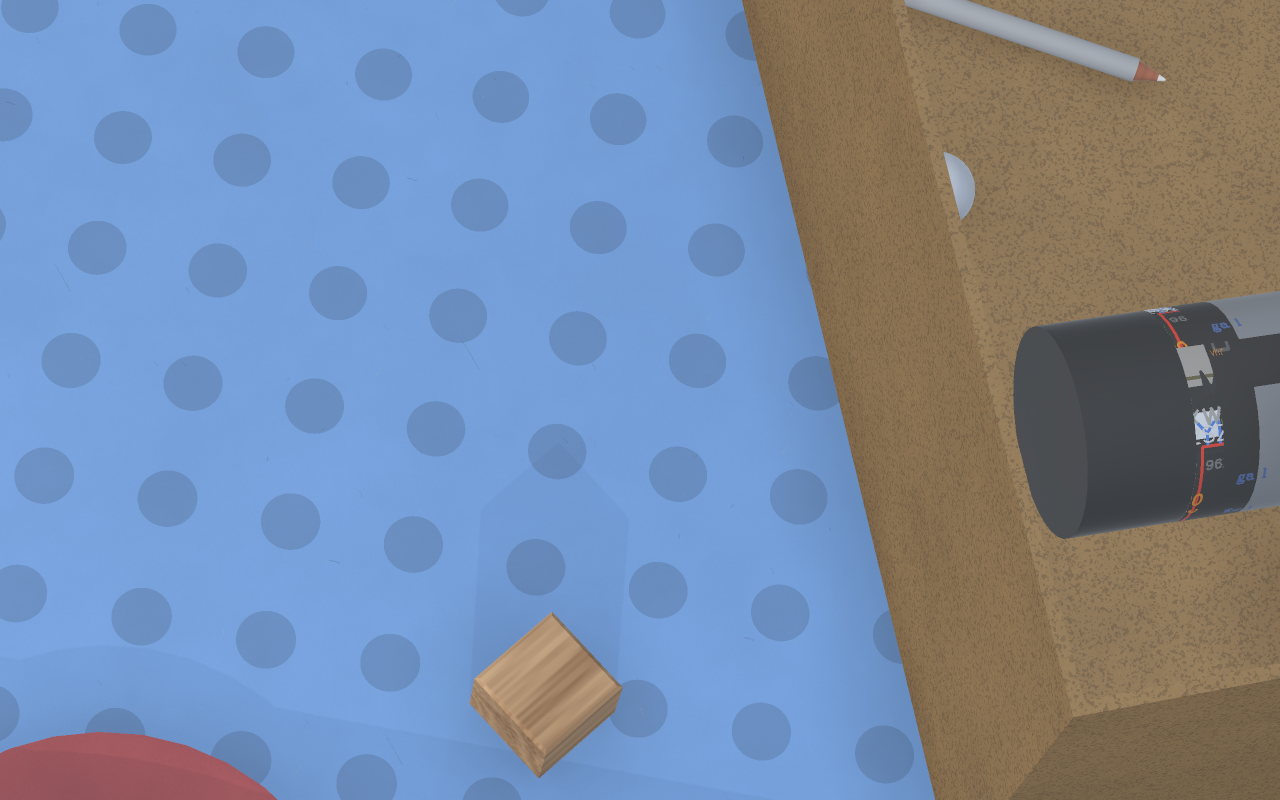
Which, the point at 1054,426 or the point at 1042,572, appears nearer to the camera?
the point at 1042,572

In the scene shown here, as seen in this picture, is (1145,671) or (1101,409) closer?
(1101,409)

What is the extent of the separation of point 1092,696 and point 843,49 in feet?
0.86

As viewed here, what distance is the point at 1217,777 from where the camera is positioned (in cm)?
131.5

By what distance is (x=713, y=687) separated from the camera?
4.566 feet

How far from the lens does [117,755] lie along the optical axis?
1.35 m

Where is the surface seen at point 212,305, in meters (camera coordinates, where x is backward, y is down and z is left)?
(-1.423, -0.035, 0.160)

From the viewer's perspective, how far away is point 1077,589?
4.640 ft

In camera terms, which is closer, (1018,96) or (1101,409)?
(1101,409)

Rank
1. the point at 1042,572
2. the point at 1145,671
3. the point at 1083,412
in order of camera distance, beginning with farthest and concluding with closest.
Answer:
the point at 1145,671 → the point at 1083,412 → the point at 1042,572

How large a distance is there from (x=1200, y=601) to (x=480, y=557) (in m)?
0.27

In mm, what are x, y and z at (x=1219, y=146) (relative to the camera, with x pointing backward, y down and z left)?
(-1480, -99, -226)

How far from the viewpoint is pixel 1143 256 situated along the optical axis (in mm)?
1462

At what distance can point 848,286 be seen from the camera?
4.537 ft

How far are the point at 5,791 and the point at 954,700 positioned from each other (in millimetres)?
336

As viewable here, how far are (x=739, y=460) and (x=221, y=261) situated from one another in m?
0.21

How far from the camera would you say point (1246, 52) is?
1495mm

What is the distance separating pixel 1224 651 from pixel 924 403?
0.626 feet

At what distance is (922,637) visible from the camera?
136.0 centimetres

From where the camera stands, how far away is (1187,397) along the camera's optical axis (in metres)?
1.31

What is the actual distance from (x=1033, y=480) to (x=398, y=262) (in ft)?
0.84

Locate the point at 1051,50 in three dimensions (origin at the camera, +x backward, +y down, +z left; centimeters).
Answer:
(-148.0, -13.6, -16.0)

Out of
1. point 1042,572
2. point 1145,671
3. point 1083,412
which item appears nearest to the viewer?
point 1042,572
